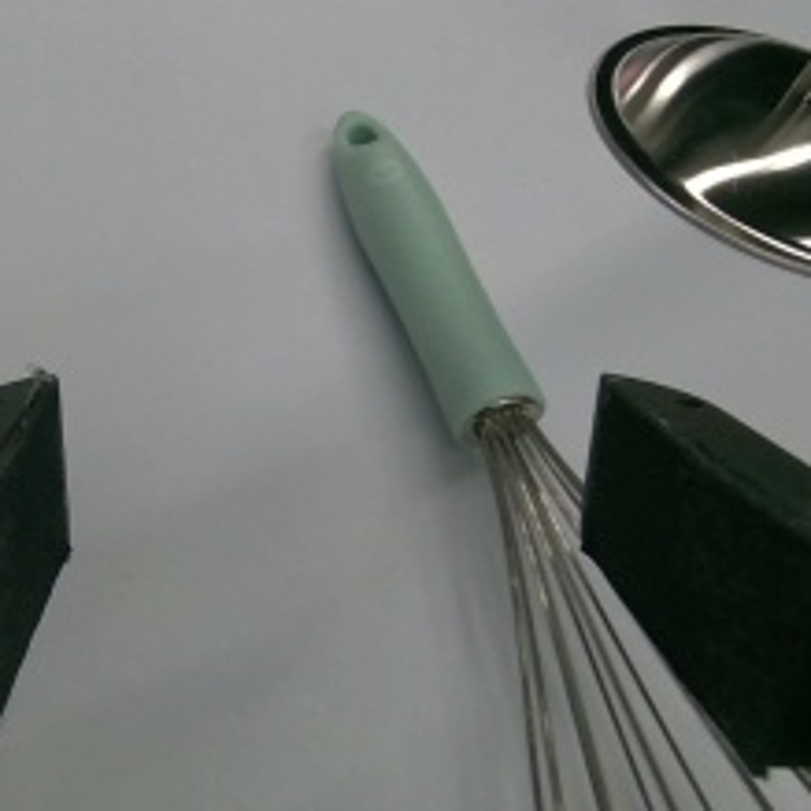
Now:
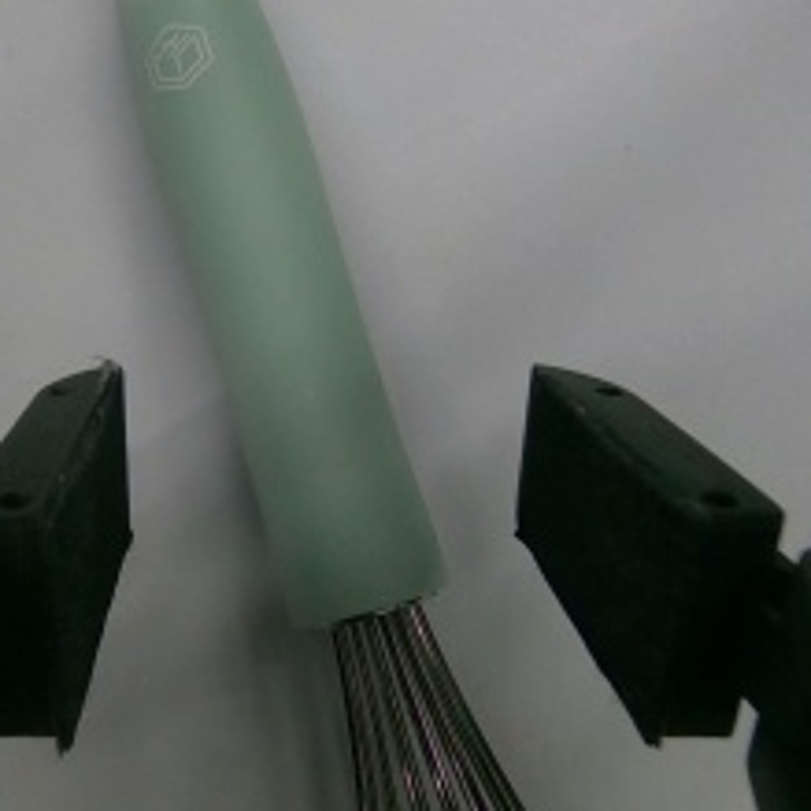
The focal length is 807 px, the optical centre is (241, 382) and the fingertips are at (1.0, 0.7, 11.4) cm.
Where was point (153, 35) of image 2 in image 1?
[366, 165]
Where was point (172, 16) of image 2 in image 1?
[378, 158]
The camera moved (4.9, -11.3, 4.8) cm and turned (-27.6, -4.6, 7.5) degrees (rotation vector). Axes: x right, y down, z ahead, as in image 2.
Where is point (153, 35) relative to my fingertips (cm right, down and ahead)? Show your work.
Same point in image 1: (366, 165)
Lens distortion: small
Without the rotation = (366, 165) rotated by (27.6, 4.6, -7.5) degrees = (415, -398)
Shift in y = -398 - 35 = -433 px
Pixels from centre = -398 - 382 = -780 px
Depth = (focal length * move down - pixels from centre * move ahead) / shift = (807 * (-11.3) - (-780) * 4.8) / (-433) = (-9119.1 - (-3744)) / (-433) = -5375.1 / (-433) = 12.4 cm
Right of the camera = (x - centre x) * depth / focal length = (153 - 241) * 12.4 / 807 = -1.4 cm
Down from the camera = (y - centre y) * depth / focal length = (35 - 382) * 12.4 / 807 = -5.3 cm
From the fingertips = (right, down, depth) - fingertips = (-1.4, -5.3, 12.4) - (1.0, 0.7, 11.4) = (-2.4, -6.0, 1.0) cm
Between the fingers? no
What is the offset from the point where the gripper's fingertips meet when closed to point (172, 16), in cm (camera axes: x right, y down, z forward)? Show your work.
Same point in image 1: (378, 158)
Lens distortion: small
Without the rotation = (378, 158) rotated by (27.6, 4.6, -7.5) degrees = (431, -414)
Shift in y = -414 - 16 = -430 px
Pixels from centre = -414 - 382 = -796 px
Depth = (focal length * move down - pixels from centre * move ahead) / shift = (807 * (-11.3) - (-796) * 4.8) / (-430) = (-9119.1 - (-3820.8)) / (-430) = -5298.3 / (-430) = 12.3 cm
Right of the camera = (x - centre x) * depth / focal length = (172 - 241) * 12.3 / 807 = -1.1 cm
Down from the camera = (y - centre y) * depth / focal length = (16 - 382) * 12.3 / 807 = -5.6 cm
From the fingertips = (right, down, depth) - fingertips = (-1.1, -5.6, 12.3) - (1.0, 0.7, 11.4) = (-2.1, -6.3, 0.9) cm
Between the fingers? no
